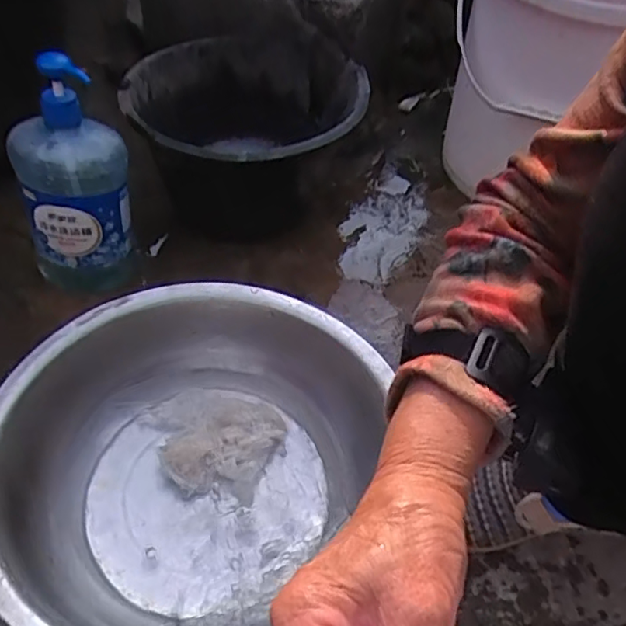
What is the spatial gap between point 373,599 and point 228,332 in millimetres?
421

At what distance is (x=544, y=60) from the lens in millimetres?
657

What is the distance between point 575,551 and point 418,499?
1.249 feet

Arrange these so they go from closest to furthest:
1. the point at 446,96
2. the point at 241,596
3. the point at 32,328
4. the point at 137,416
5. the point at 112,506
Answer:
the point at 241,596
the point at 112,506
the point at 137,416
the point at 32,328
the point at 446,96

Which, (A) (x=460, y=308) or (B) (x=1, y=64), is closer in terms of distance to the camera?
(A) (x=460, y=308)

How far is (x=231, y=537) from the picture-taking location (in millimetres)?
519

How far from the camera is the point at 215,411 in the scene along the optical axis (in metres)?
0.590

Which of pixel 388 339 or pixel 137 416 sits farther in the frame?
pixel 388 339

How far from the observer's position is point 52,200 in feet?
2.018

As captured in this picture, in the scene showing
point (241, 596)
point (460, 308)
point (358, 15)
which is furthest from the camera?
point (358, 15)

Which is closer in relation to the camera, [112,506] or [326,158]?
[112,506]

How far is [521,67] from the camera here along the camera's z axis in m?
0.663

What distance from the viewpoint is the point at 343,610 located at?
21.1 centimetres

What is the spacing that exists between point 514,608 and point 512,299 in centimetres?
33.0

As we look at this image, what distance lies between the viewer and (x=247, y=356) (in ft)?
1.998

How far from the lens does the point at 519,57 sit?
2.162 ft

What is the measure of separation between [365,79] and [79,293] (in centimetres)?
44.1

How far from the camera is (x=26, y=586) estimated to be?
0.403 meters

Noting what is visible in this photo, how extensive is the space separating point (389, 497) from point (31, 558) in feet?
1.101

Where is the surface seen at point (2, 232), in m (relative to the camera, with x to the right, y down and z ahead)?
(-0.405, -0.105, 0.755)

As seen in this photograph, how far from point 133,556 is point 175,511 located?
5.2 centimetres

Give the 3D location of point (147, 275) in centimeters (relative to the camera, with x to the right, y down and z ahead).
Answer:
(-20.8, -4.7, 72.6)

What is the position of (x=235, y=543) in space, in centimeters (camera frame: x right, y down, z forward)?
(-6.9, 20.5, 51.6)
